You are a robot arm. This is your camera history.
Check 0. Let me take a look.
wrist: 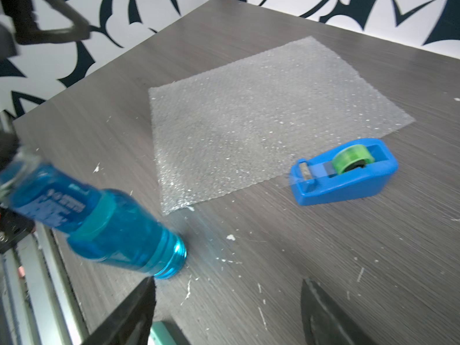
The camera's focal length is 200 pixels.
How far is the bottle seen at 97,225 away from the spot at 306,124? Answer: 321 millimetres
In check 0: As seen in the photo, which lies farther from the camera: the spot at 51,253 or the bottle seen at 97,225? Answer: the spot at 51,253
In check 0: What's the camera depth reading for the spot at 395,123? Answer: 309 millimetres
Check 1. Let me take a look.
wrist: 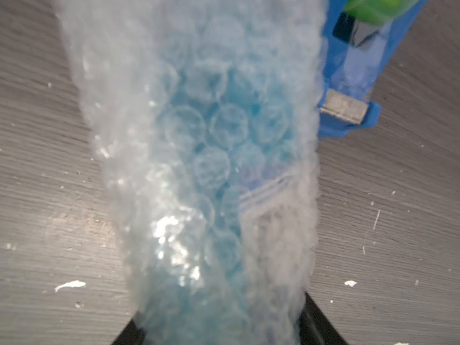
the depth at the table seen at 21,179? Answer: 102 millimetres
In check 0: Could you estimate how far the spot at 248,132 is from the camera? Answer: 350 millimetres
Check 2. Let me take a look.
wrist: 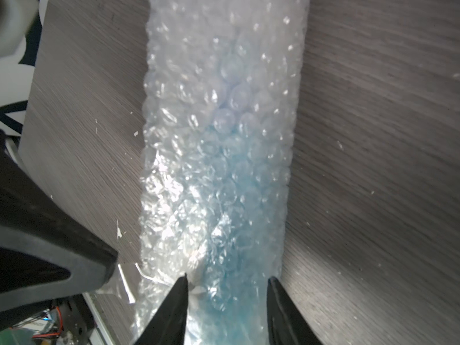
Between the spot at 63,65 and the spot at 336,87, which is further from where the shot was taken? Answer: the spot at 63,65
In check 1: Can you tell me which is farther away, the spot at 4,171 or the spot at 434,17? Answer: the spot at 434,17
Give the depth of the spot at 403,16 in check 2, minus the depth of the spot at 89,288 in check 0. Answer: -162 millimetres
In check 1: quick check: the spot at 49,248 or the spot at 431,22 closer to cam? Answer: the spot at 49,248
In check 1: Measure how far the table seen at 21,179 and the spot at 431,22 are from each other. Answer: 266 millimetres
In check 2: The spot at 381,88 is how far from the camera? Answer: 105 millimetres
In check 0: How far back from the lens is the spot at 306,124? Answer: 336 millimetres
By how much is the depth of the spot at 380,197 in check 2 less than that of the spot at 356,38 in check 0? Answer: 337 millimetres
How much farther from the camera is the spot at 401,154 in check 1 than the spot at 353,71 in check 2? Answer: 39 millimetres
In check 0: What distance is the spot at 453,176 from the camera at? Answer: 253 millimetres
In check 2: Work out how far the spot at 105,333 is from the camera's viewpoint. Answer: 243 millimetres
